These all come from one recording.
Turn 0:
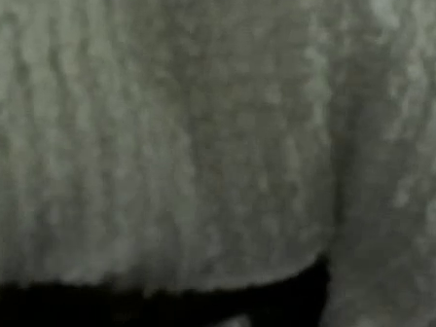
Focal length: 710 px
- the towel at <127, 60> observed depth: 0.103 metres.
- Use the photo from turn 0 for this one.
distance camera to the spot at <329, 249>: 0.113 metres.
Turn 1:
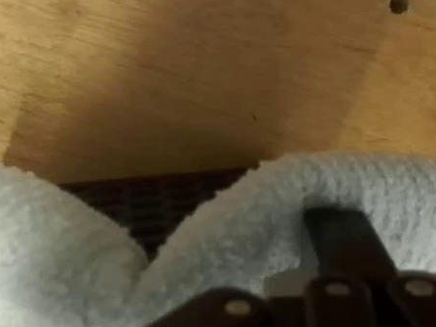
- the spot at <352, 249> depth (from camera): 0.147 metres.
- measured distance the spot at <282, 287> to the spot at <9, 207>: 0.067 metres.
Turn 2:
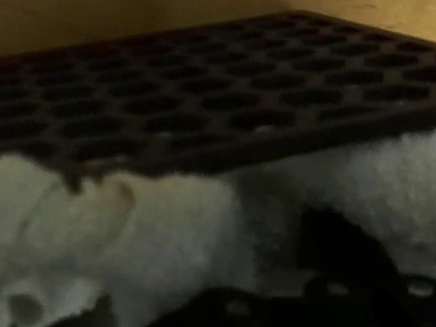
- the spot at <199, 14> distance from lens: 0.257 metres.
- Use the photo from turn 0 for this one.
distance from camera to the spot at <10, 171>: 0.102 metres.
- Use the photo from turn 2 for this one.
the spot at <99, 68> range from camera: 0.213 metres.
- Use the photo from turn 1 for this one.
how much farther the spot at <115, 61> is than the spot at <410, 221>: 0.141 metres.
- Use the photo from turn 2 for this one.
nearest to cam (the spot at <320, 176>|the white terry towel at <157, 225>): The white terry towel at <157, 225>.
